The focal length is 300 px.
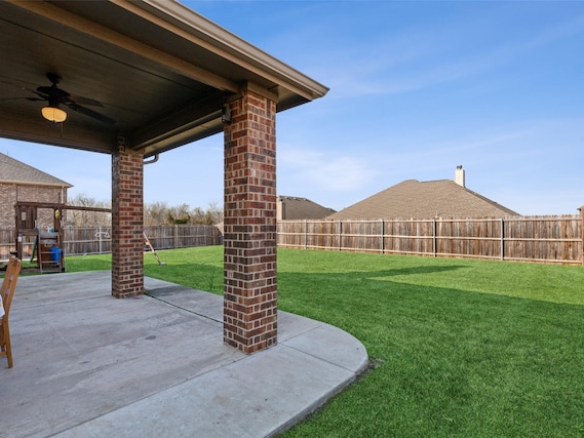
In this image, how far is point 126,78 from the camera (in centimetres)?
322

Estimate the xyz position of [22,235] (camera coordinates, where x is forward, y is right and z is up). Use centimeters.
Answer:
(916, -830, -51)

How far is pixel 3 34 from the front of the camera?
239 centimetres

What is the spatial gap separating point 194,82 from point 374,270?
7548mm

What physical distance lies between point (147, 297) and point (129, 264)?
2.20 ft

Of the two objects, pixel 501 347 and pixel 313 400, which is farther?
pixel 501 347

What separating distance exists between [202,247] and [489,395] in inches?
710

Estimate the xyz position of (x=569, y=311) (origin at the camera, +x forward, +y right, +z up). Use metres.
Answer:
(4.78, 4.39, -1.47)

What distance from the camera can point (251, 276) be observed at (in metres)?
3.02

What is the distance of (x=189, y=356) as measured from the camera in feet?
9.74

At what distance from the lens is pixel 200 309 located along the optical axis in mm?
4589

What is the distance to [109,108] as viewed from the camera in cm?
417

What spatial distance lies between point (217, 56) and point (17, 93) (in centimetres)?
306

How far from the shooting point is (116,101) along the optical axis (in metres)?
3.90

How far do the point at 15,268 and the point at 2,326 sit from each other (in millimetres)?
548

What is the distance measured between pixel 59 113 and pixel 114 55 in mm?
1464

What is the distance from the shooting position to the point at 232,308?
10.4 feet

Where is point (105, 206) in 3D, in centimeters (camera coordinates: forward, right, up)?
(2507, -1568, 103)

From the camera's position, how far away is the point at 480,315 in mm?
4575

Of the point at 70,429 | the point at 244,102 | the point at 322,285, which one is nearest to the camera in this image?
the point at 70,429

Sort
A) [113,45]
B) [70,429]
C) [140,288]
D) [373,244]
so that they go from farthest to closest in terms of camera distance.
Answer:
[373,244]
[140,288]
[113,45]
[70,429]

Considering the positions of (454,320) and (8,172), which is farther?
(8,172)

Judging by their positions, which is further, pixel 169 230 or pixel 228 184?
pixel 169 230
